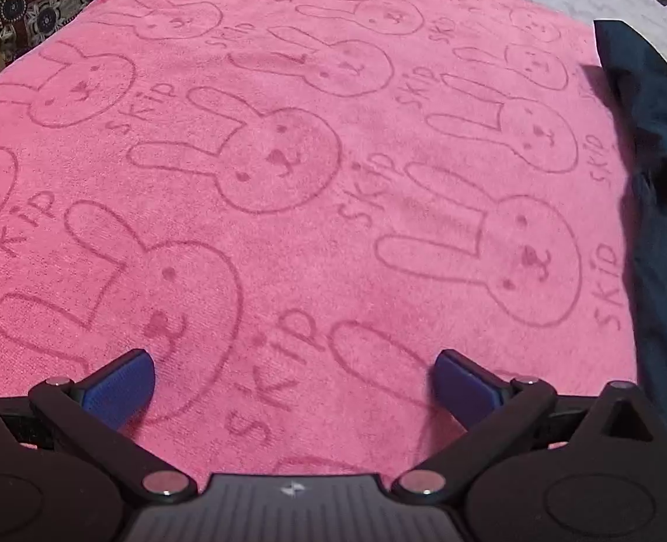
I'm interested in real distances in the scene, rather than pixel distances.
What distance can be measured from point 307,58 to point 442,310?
0.198 metres

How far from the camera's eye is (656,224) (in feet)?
0.687

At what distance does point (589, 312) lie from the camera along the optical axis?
0.619ft

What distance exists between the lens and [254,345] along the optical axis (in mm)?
161

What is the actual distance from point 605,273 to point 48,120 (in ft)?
1.078

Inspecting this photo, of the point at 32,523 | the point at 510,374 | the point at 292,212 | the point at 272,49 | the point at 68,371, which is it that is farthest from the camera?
the point at 272,49

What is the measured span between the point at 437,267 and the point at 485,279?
24 millimetres

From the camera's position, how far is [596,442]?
6.6 centimetres

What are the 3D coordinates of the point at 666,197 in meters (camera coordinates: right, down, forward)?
(0.217, -0.044, 0.218)

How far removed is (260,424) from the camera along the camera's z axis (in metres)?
0.146

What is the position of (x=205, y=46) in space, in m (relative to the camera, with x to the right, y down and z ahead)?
(-0.088, -0.157, 0.267)

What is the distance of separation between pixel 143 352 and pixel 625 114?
37.2 centimetres

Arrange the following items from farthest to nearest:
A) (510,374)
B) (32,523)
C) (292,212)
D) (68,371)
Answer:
(292,212) > (510,374) > (68,371) > (32,523)

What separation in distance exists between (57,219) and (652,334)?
29.5 centimetres

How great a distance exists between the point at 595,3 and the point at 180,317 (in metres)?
0.715

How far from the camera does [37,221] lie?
0.172m

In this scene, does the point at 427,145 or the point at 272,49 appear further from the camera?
the point at 272,49

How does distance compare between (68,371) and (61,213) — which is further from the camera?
(61,213)

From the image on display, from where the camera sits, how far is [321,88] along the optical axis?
256 mm

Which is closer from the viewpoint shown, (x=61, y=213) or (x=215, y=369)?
(x=215, y=369)

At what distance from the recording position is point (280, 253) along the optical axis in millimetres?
184

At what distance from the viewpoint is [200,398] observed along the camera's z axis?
14.7 centimetres

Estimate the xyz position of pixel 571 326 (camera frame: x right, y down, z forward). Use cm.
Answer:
(11.3, 2.7, 18.3)
